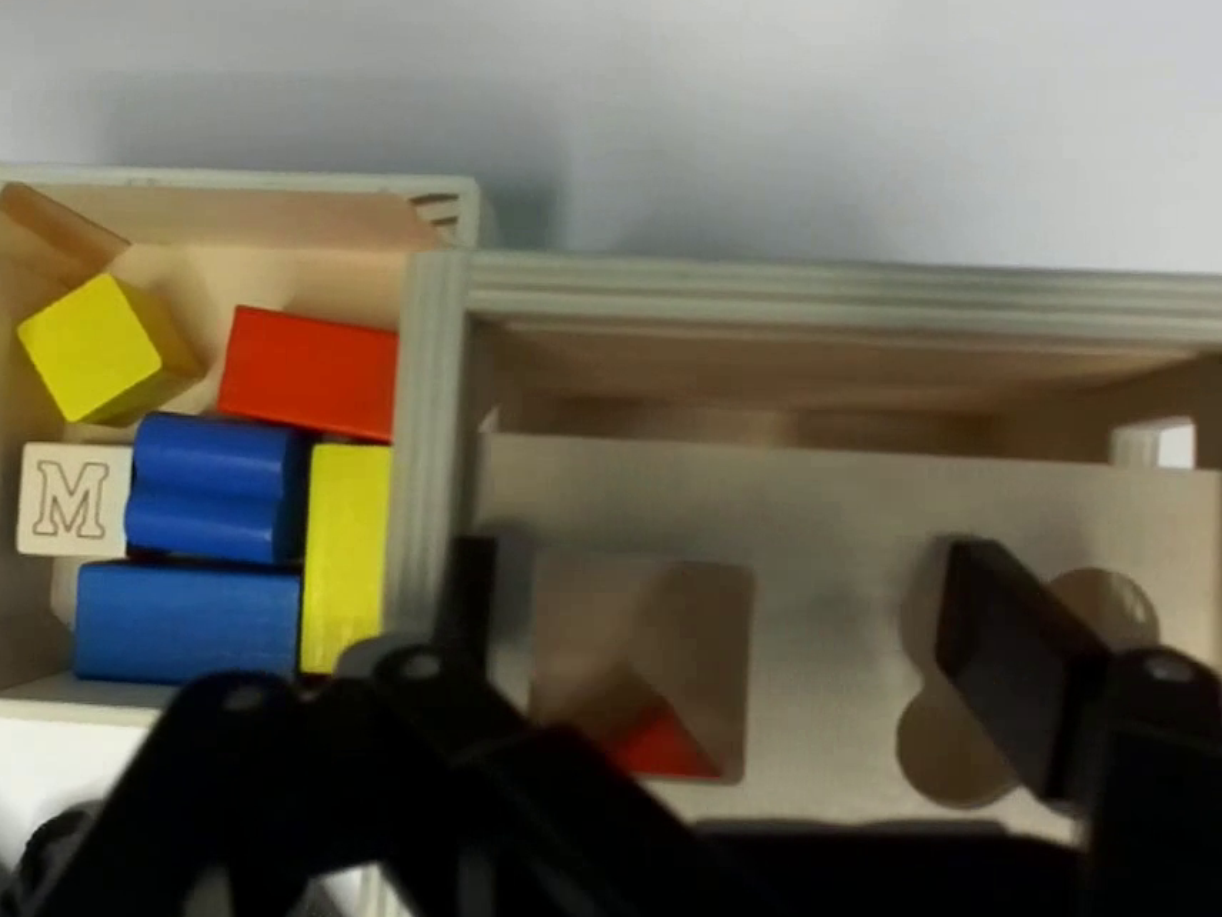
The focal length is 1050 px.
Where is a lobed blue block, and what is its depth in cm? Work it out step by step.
Pixel: (237, 529)
Edges: (124, 516), (303, 535)
Size in pixels = sqrt((303 - 124)^2 + (535 - 516)^2) = 180 px
Physical size: about 4.5 cm
Depth = focal length * physical size / size in pixels = 1050 * 4.5 / 180 = 26.2 cm
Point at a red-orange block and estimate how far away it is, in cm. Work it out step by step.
Pixel: (307, 369)
Edges: (302, 426), (321, 321)
Size in pixels = sqrt((321 - 302)^2 + (426 - 321)^2) = 107 px
Physical size: about 2.8 cm
Depth = focal length * physical size / size in pixels = 1050 * 2.8 / 107 = 27.5 cm
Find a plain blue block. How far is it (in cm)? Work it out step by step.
Pixel: (180, 622)
Edges: (74, 619), (297, 630)
Size in pixels = sqrt((297 - 74)^2 + (630 - 619)^2) = 223 px
Physical size: about 5.9 cm
Depth = focal length * physical size / size in pixels = 1050 * 5.9 / 223 = 27.8 cm
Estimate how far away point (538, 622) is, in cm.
15.9
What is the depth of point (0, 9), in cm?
31.8
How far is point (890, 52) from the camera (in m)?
0.298
